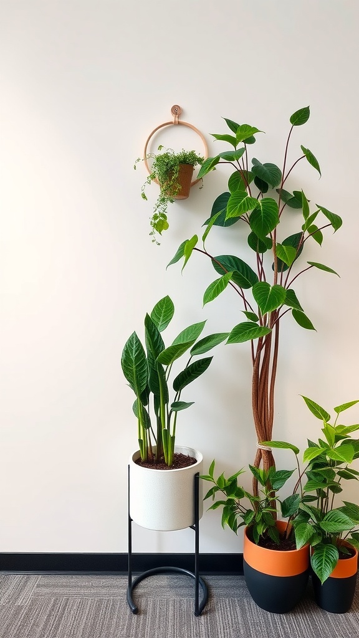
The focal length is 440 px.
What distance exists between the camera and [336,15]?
1.77 meters

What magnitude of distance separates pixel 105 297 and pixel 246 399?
0.73 metres

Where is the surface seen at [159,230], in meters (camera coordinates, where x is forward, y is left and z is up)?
(1.72, 0.08, 0.35)

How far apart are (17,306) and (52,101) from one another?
0.85 meters

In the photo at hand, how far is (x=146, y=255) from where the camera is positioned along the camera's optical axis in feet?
6.03

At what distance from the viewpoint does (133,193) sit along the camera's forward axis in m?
1.82

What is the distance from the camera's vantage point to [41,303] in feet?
6.10

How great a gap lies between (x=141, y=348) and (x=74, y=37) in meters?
1.30

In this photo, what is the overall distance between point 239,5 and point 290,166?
0.67 metres

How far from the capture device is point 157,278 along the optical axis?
1.84m

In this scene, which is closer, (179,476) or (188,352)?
(179,476)

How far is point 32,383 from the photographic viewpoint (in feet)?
6.16

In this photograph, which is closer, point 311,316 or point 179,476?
point 179,476

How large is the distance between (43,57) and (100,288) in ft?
3.17

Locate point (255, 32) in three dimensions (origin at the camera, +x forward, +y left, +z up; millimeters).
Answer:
(1778, -305, 1153)

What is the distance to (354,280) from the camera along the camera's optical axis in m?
1.84

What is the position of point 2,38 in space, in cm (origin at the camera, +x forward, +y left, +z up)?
(179, 72, 114)

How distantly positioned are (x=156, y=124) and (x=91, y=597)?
1.90 metres

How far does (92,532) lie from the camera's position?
6.20 ft

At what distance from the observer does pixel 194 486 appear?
1.62 meters
